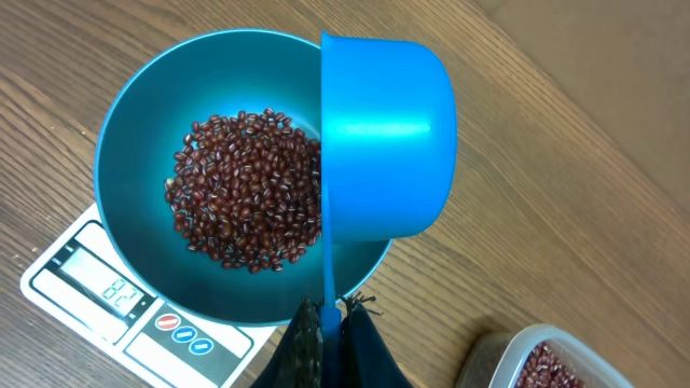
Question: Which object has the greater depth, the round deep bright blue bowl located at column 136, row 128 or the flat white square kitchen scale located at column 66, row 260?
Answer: The flat white square kitchen scale.

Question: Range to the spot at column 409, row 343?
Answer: Around 31.2 centimeters.

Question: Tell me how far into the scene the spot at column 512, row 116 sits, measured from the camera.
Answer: Around 39.4 centimeters.

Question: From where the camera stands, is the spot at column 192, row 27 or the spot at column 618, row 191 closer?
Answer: The spot at column 192, row 27.

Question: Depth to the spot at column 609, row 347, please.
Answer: Around 38.4 centimeters.

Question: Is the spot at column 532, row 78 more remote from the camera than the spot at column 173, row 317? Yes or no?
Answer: Yes.

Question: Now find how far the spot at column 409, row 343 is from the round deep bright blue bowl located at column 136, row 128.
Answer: Around 27.1 centimeters.

